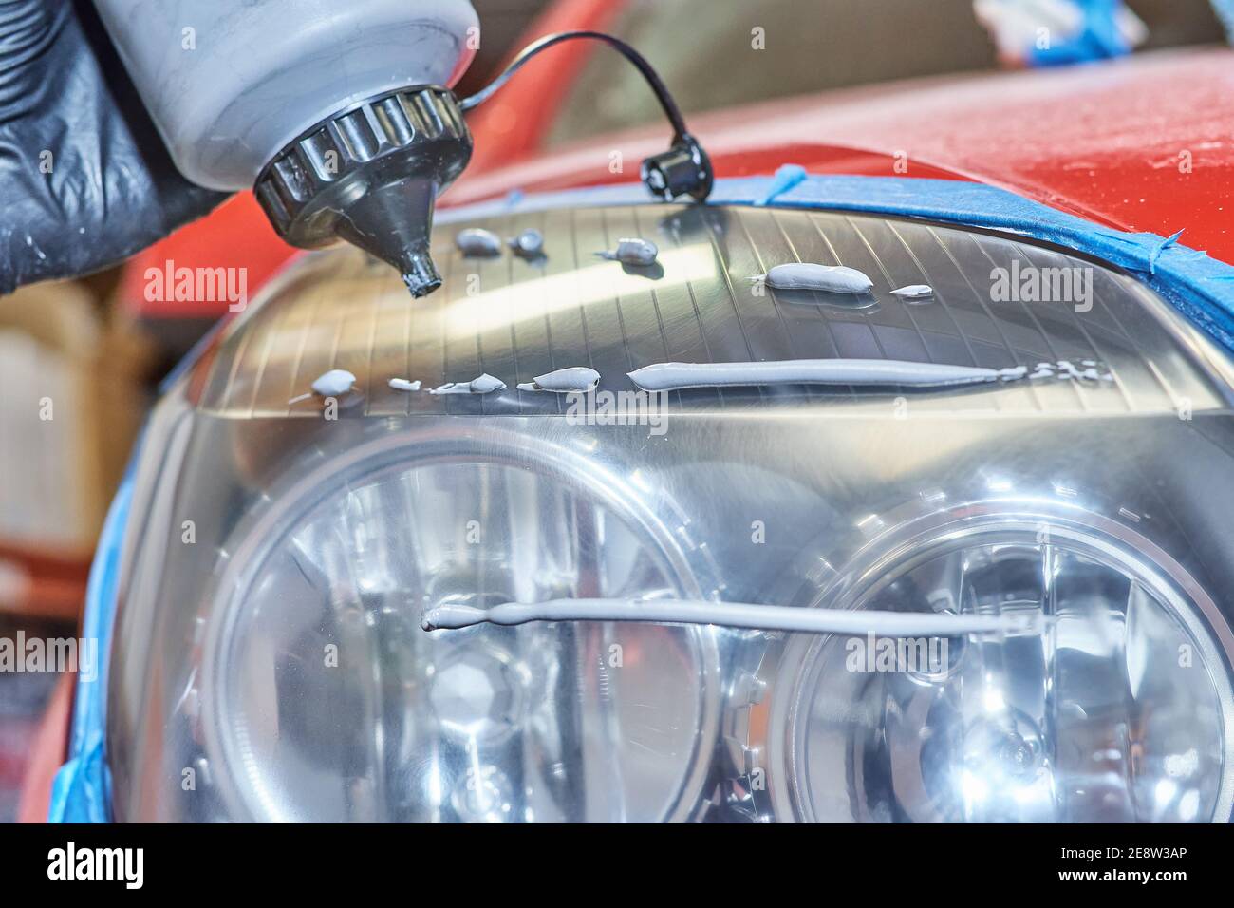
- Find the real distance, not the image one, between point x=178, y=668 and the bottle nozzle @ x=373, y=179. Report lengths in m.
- It comes to 0.124 m.
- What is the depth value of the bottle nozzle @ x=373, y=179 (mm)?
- 396 mm from the camera.
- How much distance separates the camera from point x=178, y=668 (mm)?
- It's roughly 402 mm from the lens.
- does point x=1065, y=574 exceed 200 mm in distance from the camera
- Yes
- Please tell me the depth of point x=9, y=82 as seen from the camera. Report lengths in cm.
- Close to 42.7 cm.
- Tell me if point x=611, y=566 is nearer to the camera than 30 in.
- Yes
